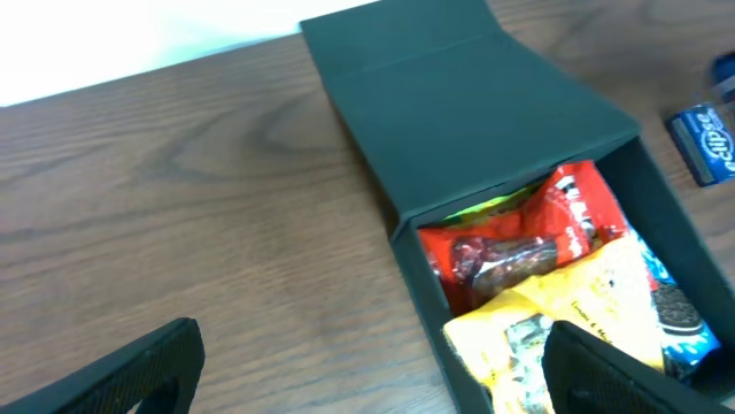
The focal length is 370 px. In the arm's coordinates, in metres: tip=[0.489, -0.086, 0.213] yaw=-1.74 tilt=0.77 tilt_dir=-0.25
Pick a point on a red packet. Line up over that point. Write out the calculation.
Red packet: at (517, 236)
Going straight down, the gripper lands at: (346, 331)
Error right in the image ≈ 0.126 m
Error up in the image ≈ 0.070 m
Image right, in the arm's axes = (cos(yaw), sin(yaw)) = (cos(-1.74), sin(-1.74)) = (-0.168, -0.986)
Image up, in the arm's axes = (-sin(yaw), cos(yaw)) = (0.986, -0.168)
Move = error right * image right + error up * image up = 0.126 * (-0.168, -0.986) + 0.070 * (0.986, -0.168) = (0.048, -0.136) m
Goal = tip + move = (0.489, -0.086) + (0.048, -0.136) = (0.537, -0.222) m
Length of the move = sqrt(0.048^2 + (-0.136)^2) = 0.144 m
Lined up before the move (within 0.02 m)? 0.144 >= 0.02, so no
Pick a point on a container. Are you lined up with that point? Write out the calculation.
Container: at (471, 104)
Going straight down, the gripper lands at: (346, 331)
Error right in the image ≈ 0.099 m
Error up in the image ≈ 0.185 m
Image right, in the arm's axes = (cos(yaw), sin(yaw)) = (cos(-1.74), sin(-1.74)) = (-0.168, -0.986)
Image up, in the arm's axes = (-sin(yaw), cos(yaw)) = (0.986, -0.168)
Move = error right * image right + error up * image up = 0.099 * (-0.168, -0.986) + 0.185 * (0.986, -0.168) = (0.166, -0.129) m
Goal = tip + move = (0.489, -0.086) + (0.166, -0.129) = (0.655, -0.215) m
Length of the move = sqrt(0.166^2 + (-0.129)^2) = 0.210 m
Lined up (within 0.02 m)? 0.210 >= 0.02, so no
